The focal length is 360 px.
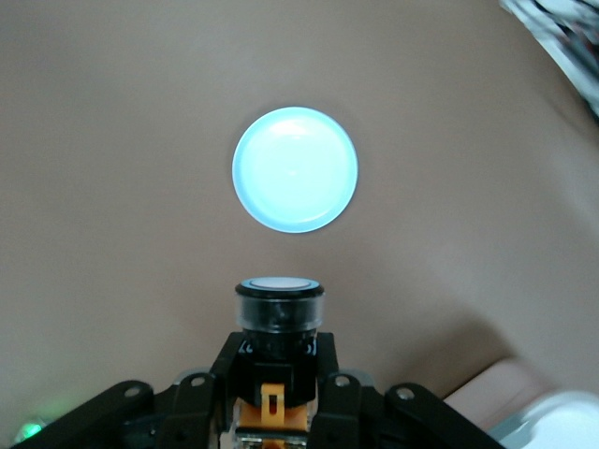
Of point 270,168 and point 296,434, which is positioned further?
point 270,168

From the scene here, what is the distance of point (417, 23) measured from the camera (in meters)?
0.525

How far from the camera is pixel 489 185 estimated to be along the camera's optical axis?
1.852 ft

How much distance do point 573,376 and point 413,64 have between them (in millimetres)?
589

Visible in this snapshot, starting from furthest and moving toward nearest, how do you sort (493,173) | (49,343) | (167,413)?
(49,343) → (493,173) → (167,413)

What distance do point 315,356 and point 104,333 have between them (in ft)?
1.934

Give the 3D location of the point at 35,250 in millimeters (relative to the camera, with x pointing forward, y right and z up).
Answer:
(580, -431, -35)

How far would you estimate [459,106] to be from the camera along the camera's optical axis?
54.4 centimetres

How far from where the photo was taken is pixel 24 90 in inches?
21.18

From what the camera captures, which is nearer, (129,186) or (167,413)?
(167,413)

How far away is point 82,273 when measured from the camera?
586mm

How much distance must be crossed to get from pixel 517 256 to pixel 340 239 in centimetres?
28.9

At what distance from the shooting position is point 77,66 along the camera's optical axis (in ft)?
1.748

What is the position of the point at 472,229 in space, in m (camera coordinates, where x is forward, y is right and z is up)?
(0.576, 0.270, -0.002)

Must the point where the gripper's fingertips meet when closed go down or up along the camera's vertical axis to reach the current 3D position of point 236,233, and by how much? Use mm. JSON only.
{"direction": "up", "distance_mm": 55}

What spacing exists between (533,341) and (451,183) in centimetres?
31.0

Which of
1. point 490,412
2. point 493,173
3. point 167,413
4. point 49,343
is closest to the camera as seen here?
point 167,413

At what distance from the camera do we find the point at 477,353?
2.007 ft

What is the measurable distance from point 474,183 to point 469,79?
6.18 inches

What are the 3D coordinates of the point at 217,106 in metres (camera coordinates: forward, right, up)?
(0.543, -0.127, 0.184)

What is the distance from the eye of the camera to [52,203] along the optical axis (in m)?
0.567

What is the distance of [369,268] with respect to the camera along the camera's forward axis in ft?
1.925

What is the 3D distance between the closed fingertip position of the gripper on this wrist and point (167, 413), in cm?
7.0

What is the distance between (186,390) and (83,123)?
1.858 ft

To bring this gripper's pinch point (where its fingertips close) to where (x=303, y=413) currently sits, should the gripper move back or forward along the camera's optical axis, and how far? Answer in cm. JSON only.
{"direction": "back", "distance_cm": 3.0}

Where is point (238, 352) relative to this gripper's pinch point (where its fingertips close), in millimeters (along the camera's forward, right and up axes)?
(-21, -15, 13)

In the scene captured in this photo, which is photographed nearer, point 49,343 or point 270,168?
point 270,168
